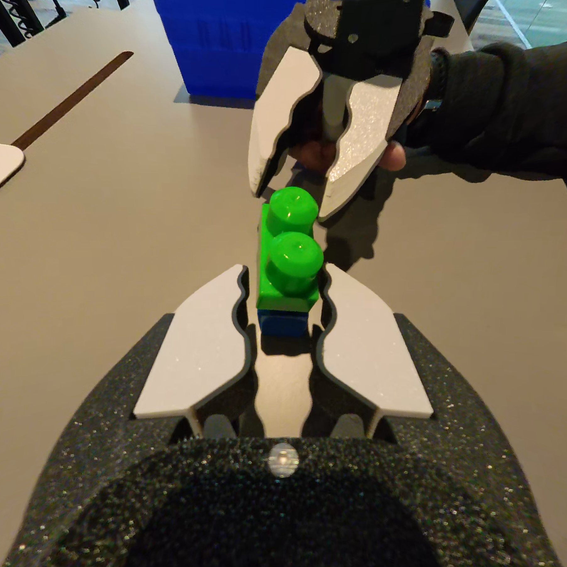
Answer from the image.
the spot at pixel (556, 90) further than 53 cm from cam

no

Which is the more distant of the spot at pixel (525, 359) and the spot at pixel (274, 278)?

the spot at pixel (525, 359)

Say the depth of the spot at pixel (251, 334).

about 18.3 cm

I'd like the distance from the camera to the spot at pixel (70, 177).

about 25.9 cm

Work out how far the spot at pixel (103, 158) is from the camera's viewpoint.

about 27.7 cm

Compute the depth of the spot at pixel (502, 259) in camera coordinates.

about 22.2 cm

